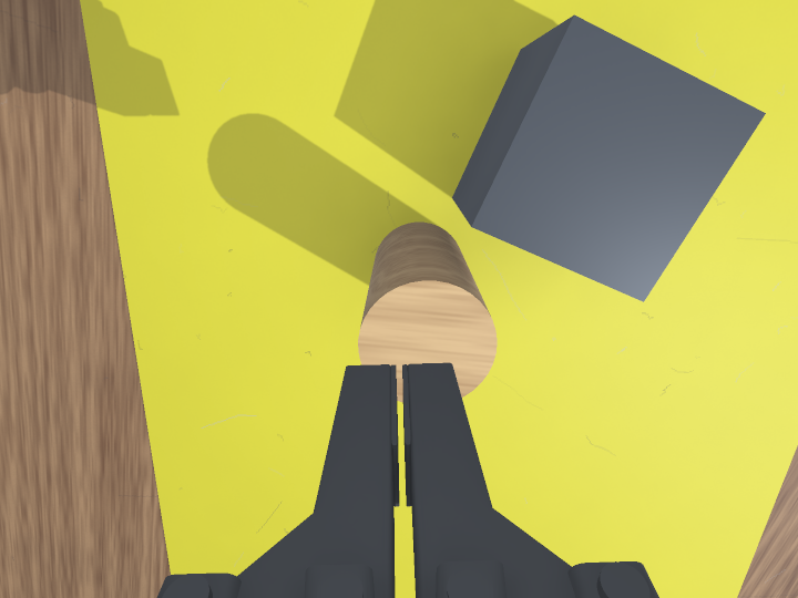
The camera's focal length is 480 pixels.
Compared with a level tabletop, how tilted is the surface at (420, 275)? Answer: 90 deg
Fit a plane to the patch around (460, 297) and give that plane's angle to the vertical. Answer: 89 deg
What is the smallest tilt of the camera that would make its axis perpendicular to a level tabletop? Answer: 20 deg
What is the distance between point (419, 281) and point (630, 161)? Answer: 6.1 cm
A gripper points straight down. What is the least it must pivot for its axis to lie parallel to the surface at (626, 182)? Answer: 90 deg
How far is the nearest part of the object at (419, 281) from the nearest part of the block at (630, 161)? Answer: 1.1 cm
